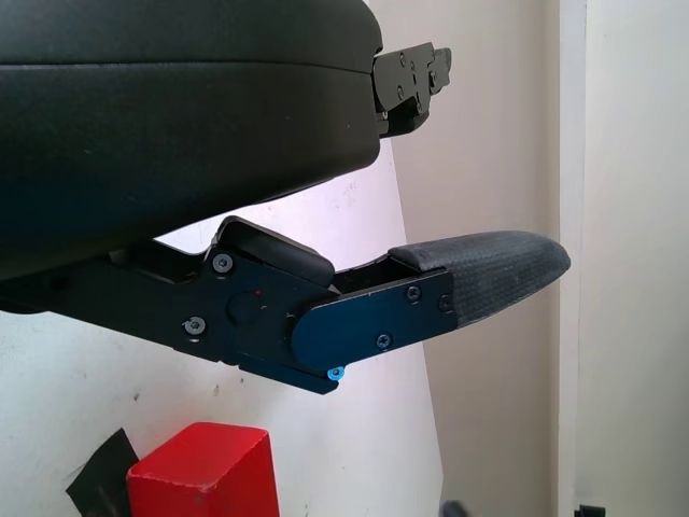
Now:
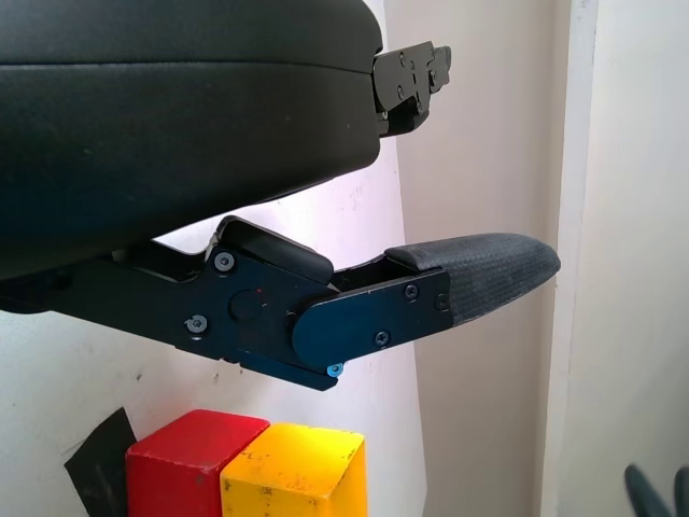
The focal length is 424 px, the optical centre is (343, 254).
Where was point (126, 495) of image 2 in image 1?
[130, 514]
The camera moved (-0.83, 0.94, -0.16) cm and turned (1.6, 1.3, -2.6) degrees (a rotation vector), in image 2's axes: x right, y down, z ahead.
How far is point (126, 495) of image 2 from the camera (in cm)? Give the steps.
In image 1: (130, 514)
Lens distortion: small
Without the rotation = (130, 514) rotated by (-1.6, -1.3, 2.6) degrees = (102, 523)
Disparity in y = 523 - 495 = 28 px
Pixels from centre = 523 - 254 = 269 px
Depth = (focal length · move down - pixels from centre · move ahead) / disparity = (424 · 0.94 - 269 · (-0.16)) / 28 = (398.56 - (-43.04)) / 28 = 441.6 / 28 = 15.8 cm
